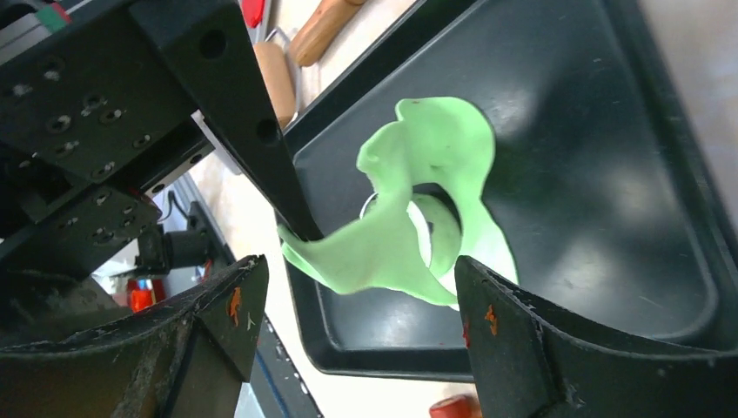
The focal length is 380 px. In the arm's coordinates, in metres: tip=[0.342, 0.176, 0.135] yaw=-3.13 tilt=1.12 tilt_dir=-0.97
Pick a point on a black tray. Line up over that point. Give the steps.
Black tray: at (608, 215)
Going straight down, the gripper lands at: (510, 243)
Error right in the image ≈ 0.053 m
Error up in the image ≈ 0.018 m
Image right, in the arm's axes = (cos(yaw), sin(yaw)) = (cos(-3.13), sin(-3.13)) = (-1.000, -0.012)
Image up, in the arm's axes = (-sin(yaw), cos(yaw)) = (0.012, -1.000)
Move = error right × image right + error up × image up = 0.053 × (-1.000, -0.012) + 0.018 × (0.012, -1.000) = (-0.053, -0.019) m
New position = tip + move = (0.342, 0.176) + (-0.053, -0.019) = (0.289, 0.157) m
Length of the move = √((-0.053)² + (-0.019)²) = 0.056 m
Already lined up (within 0.02 m)? 0.056 ≥ 0.02, so no
